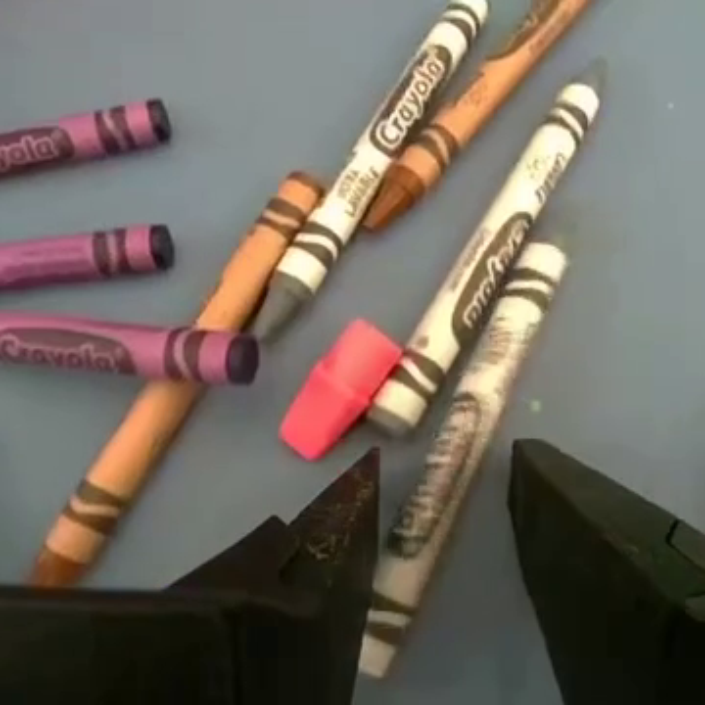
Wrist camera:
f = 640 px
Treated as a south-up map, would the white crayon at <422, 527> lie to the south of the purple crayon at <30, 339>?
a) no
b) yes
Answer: a
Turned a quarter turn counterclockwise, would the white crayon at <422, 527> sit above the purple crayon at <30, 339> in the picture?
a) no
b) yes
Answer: b
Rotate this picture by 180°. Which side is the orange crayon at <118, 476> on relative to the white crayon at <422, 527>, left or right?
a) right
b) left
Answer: a
